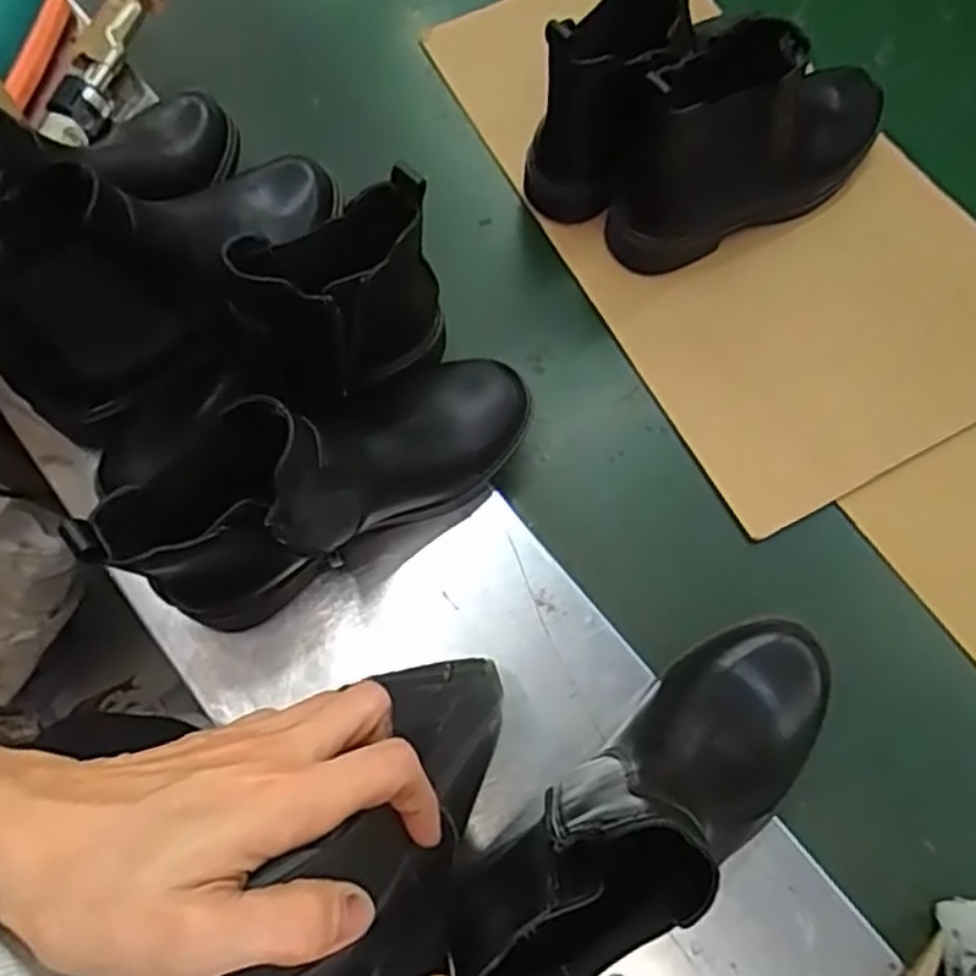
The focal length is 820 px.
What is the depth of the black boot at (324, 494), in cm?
48.4
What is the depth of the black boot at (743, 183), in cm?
61.0
